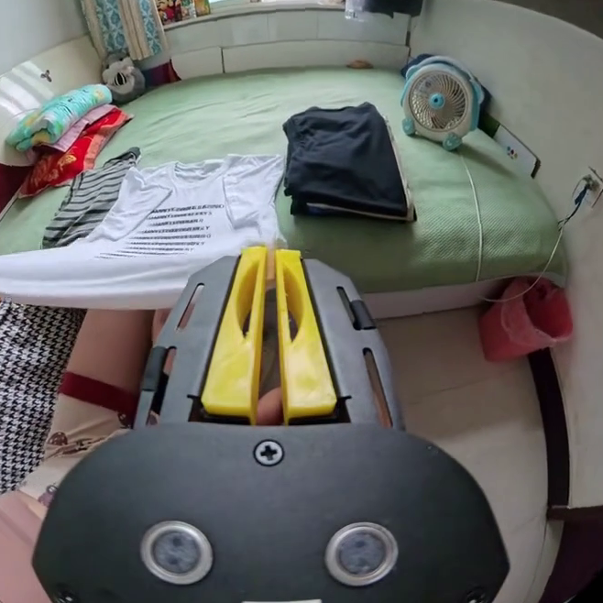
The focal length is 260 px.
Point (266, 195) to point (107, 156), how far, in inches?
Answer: about 31 inches
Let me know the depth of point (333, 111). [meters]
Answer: about 0.54 meters
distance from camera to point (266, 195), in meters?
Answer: about 0.55 meters
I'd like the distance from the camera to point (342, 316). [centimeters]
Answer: about 9 centimeters
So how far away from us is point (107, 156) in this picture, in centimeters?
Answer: about 72 centimeters
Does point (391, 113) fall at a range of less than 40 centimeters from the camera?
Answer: no
